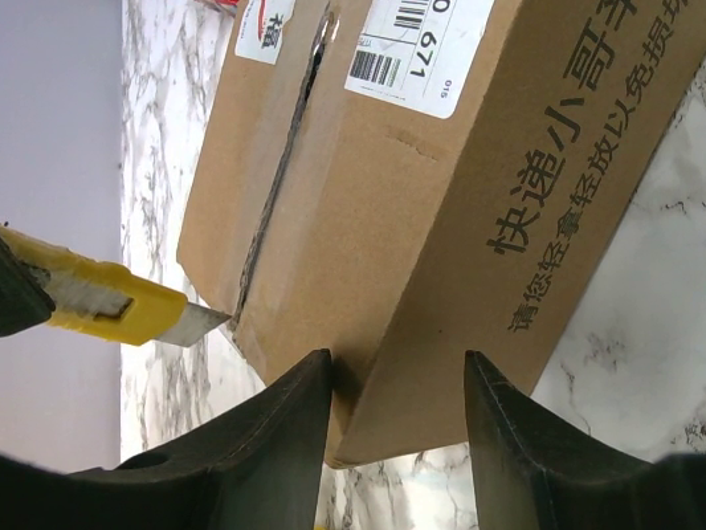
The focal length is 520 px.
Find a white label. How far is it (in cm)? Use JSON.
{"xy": [427, 19], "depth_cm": 13.0}
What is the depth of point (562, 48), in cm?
12.6
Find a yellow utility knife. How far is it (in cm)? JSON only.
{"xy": [101, 298], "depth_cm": 15.2}
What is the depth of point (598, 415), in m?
0.191
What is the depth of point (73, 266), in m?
0.141
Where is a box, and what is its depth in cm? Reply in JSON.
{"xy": [415, 184], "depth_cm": 13.1}
